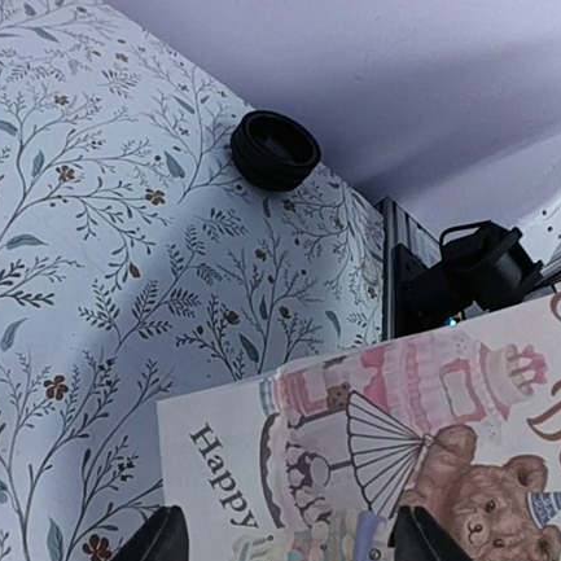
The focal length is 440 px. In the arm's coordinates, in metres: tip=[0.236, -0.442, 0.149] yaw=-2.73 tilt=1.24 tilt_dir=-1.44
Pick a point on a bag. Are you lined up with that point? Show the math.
Bag: at (543, 424)
Where the gripper would land if it went straight down: (107, 556)
Gap right in the image ≈ 0.077 m
Gap up in the image ≈ 0.031 m
Image right, in the arm's axes = (cos(yaw), sin(yaw)) = (cos(-2.73), sin(-2.73)) = (-0.916, -0.400)
Image up, in the arm's axes = (-sin(yaw), cos(yaw)) = (0.400, -0.916)
Move = gap right × image right + gap up × image up = 0.077 × (-0.916, -0.400) + 0.031 × (0.400, -0.916) = (-0.058, -0.059) m
Goal = tip + move = (0.236, -0.442) + (-0.058, -0.059) = (0.178, -0.501) m
Distance to move = √((-0.058)² + (-0.059)²) = 0.083 m
Lined up (within 0.02 m)? 0.083 ≥ 0.02, so no
